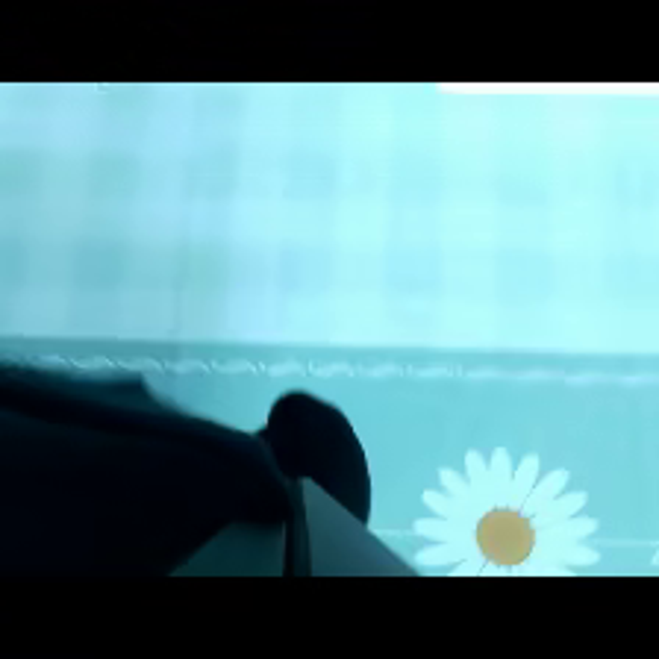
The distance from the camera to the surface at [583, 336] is 0.501 m.
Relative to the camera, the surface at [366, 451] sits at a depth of 0.490 m.
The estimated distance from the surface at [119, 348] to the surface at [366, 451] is 0.206 m.
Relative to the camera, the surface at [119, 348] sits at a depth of 0.524 m.
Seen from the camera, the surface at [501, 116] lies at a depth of 0.547 m.
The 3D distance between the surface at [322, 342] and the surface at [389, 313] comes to 0.057 m.
